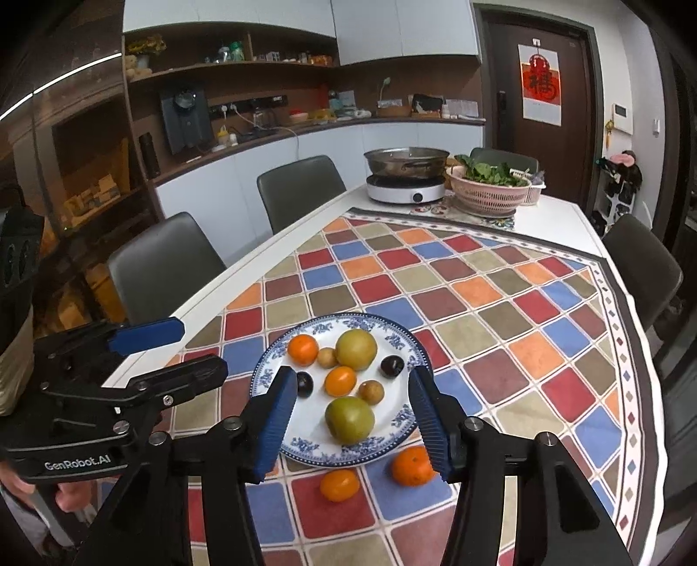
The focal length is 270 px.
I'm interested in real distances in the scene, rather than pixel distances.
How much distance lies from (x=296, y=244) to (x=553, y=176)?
2.191m

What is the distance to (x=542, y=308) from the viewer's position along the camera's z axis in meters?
0.359

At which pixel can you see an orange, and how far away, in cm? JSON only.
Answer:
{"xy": [338, 483], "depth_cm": 19.5}

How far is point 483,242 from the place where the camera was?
53.8 centimetres

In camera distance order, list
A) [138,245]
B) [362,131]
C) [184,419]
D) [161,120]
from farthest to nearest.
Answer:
[362,131]
[161,120]
[138,245]
[184,419]

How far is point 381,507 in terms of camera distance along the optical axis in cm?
19.2

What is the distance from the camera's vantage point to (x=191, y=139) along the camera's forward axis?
40.54 inches

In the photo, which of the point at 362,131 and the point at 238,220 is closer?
the point at 238,220

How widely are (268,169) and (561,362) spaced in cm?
132.7

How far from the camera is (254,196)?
1.131m

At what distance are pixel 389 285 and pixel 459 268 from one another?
5.58 inches

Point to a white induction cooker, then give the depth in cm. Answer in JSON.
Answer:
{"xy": [407, 190], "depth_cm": 68.9}

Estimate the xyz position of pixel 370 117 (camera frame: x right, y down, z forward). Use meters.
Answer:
(0.144, -1.466, 1.796)

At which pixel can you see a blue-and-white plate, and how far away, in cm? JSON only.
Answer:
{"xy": [304, 447], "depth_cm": 24.0}

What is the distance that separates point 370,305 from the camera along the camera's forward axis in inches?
16.41

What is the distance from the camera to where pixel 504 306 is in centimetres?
37.7

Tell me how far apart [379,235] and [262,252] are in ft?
0.919

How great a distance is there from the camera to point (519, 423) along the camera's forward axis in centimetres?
23.1

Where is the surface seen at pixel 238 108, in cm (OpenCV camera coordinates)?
(-68.9, -116.1, 121.7)

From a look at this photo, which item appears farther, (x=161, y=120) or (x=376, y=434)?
(x=161, y=120)
